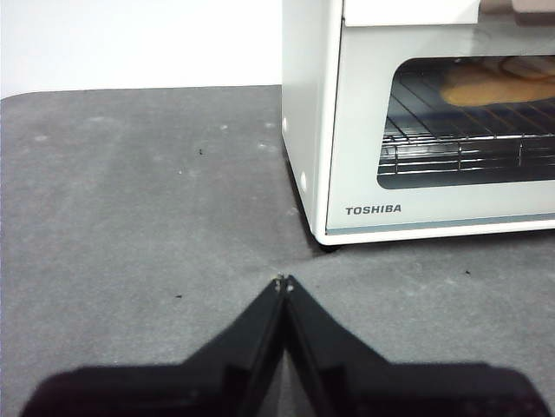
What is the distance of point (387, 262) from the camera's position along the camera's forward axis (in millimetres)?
312

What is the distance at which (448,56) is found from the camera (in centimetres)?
22.3

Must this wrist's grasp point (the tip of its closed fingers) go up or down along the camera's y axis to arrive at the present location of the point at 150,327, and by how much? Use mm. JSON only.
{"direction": "down", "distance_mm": 48}

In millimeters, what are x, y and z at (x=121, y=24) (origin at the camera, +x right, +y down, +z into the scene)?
(-258, -294, 631)

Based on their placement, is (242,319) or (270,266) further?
(270,266)

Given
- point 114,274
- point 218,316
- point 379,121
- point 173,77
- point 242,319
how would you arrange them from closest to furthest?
point 242,319
point 379,121
point 218,316
point 114,274
point 173,77

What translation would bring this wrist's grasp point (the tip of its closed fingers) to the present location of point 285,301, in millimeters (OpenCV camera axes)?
(0, -4, -15)

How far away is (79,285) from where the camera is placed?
0.29 meters

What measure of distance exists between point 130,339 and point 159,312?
0.083 ft

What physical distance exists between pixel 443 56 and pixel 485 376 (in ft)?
0.69

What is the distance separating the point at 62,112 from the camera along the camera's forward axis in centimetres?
59.4

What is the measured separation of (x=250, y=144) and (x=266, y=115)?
0.10 meters

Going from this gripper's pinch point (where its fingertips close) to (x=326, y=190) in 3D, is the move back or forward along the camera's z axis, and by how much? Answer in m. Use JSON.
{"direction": "forward", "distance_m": 0.142}

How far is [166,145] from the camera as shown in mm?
495

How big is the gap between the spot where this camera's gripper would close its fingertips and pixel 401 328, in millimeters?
162

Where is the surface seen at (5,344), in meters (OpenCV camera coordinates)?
(-0.175, 0.085, 0.248)

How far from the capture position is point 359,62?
21.9 centimetres

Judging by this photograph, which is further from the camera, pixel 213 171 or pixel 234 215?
pixel 213 171

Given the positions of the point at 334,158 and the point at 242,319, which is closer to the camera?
the point at 242,319

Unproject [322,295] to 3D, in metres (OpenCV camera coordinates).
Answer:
(0.027, 0.062, 0.283)

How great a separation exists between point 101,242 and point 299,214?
0.17 meters

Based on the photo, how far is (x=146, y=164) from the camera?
1.482ft

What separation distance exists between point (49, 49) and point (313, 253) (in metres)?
0.59

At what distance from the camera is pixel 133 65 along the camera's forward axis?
667 millimetres

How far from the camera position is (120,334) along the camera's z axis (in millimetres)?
255

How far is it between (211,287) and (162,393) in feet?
0.79

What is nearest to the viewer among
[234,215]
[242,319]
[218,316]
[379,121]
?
[242,319]
